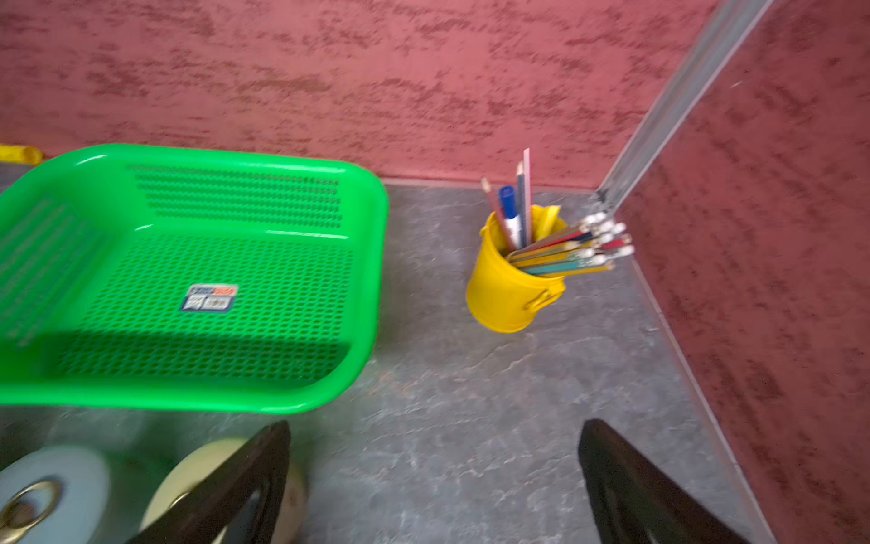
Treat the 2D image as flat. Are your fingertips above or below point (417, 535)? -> Above.
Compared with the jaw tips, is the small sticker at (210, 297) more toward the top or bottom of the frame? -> Top.
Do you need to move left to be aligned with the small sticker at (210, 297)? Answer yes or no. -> Yes.
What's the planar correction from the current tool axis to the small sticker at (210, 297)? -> 26.1 cm to the left, 10.4 cm down.
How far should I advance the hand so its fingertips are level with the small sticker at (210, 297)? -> 24.2 cm.
